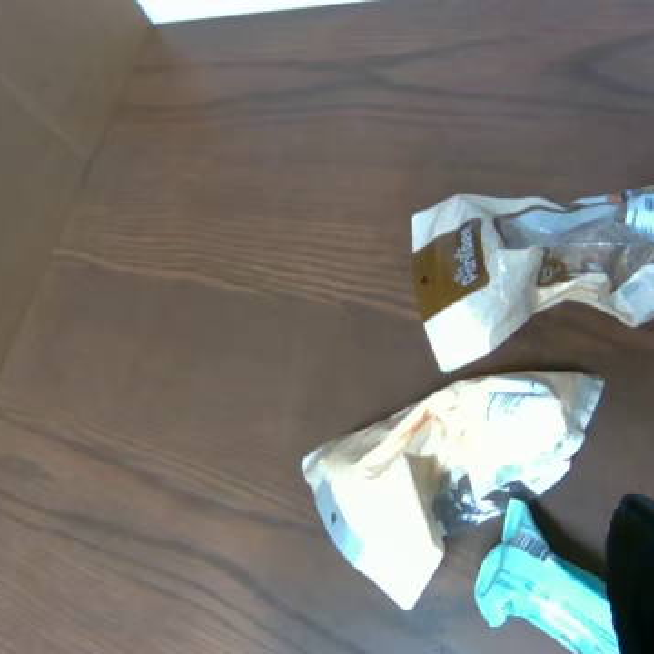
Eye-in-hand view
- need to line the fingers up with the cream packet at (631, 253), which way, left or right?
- The answer is right.
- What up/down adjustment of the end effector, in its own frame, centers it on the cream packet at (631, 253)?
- It's 5.3 cm down.
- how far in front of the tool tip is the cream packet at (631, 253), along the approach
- 29.6 cm from the fingertips.
